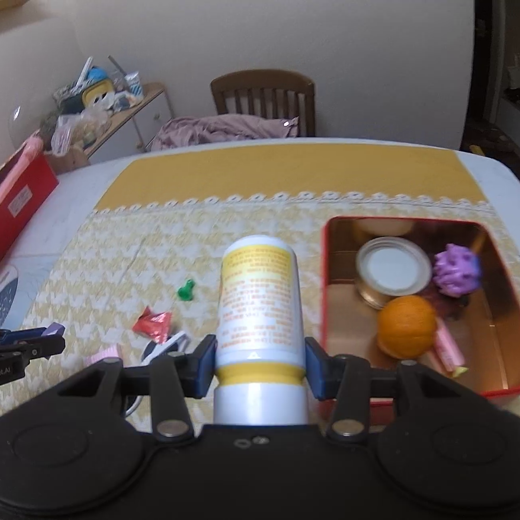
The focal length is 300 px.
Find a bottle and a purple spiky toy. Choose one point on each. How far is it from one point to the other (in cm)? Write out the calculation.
Bottle: pixel (258, 296), depth: about 12.9 cm
Purple spiky toy: pixel (456, 270), depth: about 24.0 cm
Difference in the image plane: about 18.7 cm
Depth difference = 24.0 - 12.9 = 11.1 cm
Straight-line distance = sqrt(difference in the image plane^2 + depth difference^2) = sqrt(18.7^2 + 11.1^2) = 21.7 cm
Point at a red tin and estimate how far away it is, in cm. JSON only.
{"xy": [508, 280], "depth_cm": 20.8}
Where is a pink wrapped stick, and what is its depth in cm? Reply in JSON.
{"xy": [448, 350], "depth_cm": 21.6}
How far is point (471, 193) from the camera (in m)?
0.376
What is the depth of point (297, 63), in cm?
93.4
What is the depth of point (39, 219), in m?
0.545
